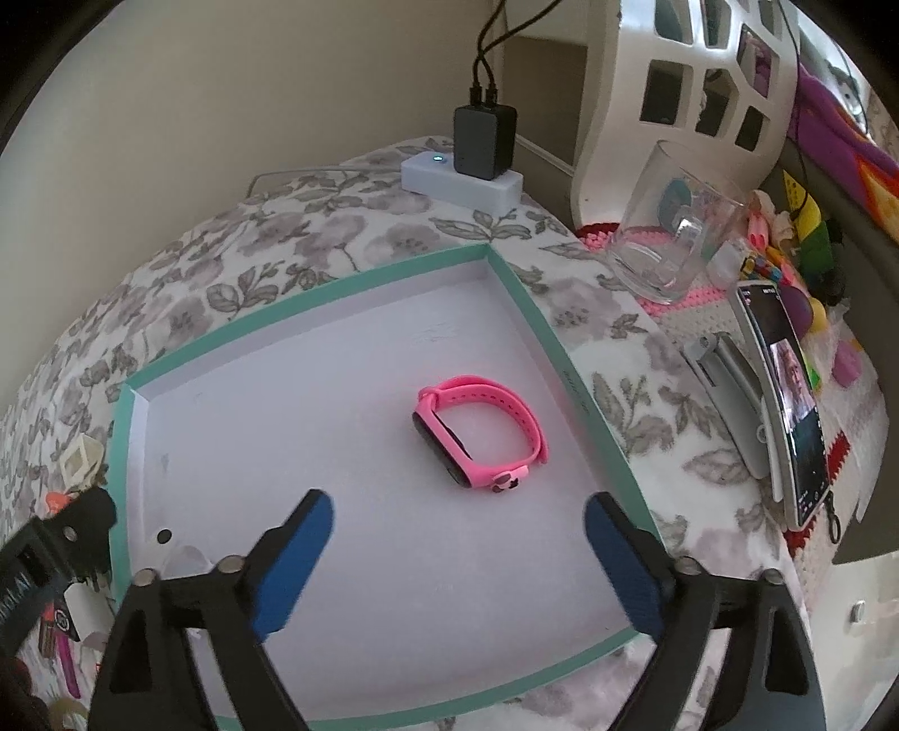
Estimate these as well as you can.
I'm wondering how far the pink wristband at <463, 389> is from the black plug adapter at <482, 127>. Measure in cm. 21.4 centimeters
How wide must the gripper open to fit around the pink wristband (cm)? 4.9 centimeters
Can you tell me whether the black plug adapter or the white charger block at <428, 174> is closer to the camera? the black plug adapter
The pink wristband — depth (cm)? 17.4 centimeters
